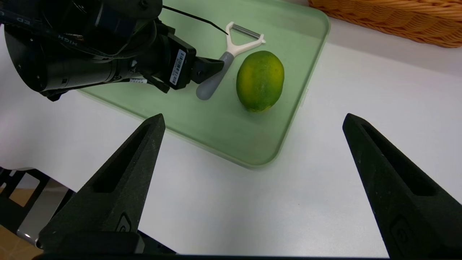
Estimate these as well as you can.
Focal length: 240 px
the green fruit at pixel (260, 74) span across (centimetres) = 6.0
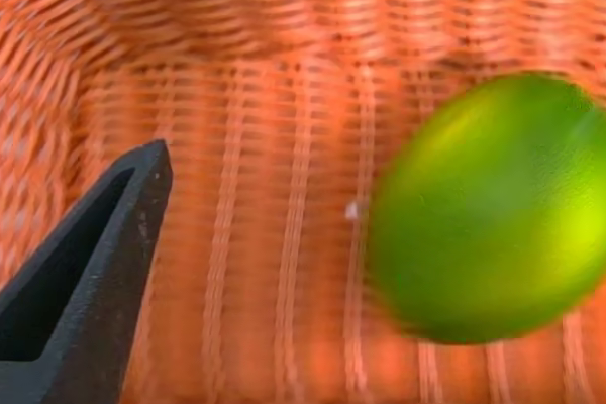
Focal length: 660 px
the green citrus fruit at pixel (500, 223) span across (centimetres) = 9.0
